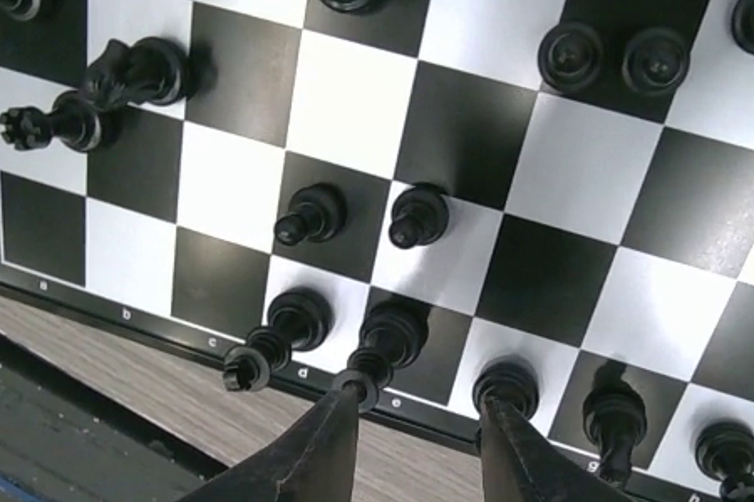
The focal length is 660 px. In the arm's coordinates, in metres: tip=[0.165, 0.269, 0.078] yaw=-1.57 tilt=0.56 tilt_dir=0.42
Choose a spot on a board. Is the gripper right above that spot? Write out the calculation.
Board: pixel (652, 310)
Going straight down, the gripper lands at: (459, 339)
Offset right in the picture ≈ 0.053 m
Offset up in the picture ≈ 0.013 m
Picture right, in the arm's axes = (cos(yaw), sin(yaw)) = (cos(-1.57), sin(-1.57)) = (0.001, -1.000)
Picture up, in the arm's axes = (-sin(yaw), cos(yaw)) = (1.000, 0.001)
Move = offset right × picture right + offset up × picture up = 0.053 × (0.001, -1.000) + 0.013 × (1.000, 0.001) = (0.013, -0.053) m
Goal = tip + move = (0.165, 0.269) + (0.013, -0.053) = (0.178, 0.216) m
Length of the move = √(0.013² + (-0.053)²) = 0.055 m
Lined up (within 0.02 m)? 0.055 ≥ 0.02, so no
